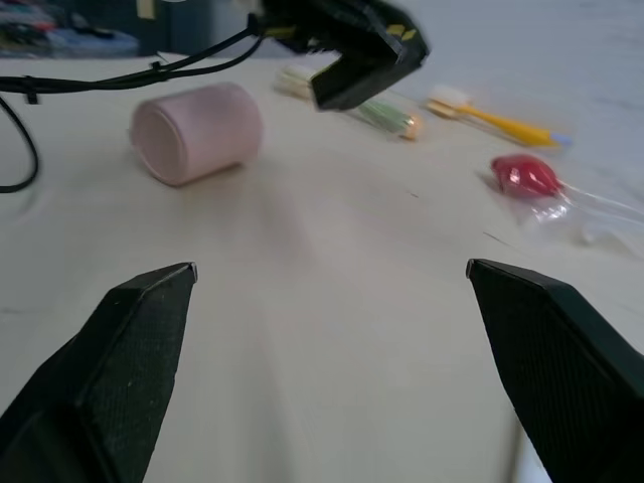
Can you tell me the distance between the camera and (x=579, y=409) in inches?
2.45

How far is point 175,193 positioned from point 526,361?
0.32 m

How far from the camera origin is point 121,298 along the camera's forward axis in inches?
2.83

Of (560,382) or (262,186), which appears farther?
(262,186)

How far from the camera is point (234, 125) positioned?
37.0 centimetres

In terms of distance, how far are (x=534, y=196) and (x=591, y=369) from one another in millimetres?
458

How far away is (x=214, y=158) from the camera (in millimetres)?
361

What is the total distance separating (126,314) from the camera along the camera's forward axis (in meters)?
0.07

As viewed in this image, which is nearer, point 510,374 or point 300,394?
point 510,374

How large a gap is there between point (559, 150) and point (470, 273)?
2.214 ft

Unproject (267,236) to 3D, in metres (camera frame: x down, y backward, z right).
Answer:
(-0.002, -0.316, -0.039)

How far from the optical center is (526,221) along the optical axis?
1.376 feet

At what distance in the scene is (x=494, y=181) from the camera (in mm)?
499

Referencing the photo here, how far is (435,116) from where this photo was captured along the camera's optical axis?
725mm

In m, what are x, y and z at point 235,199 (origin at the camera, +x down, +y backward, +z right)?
(-0.035, -0.357, -0.072)

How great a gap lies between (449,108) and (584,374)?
0.74 metres

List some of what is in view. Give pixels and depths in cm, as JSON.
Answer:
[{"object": "pale pink mug", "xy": [197, 132], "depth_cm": 33.8}]
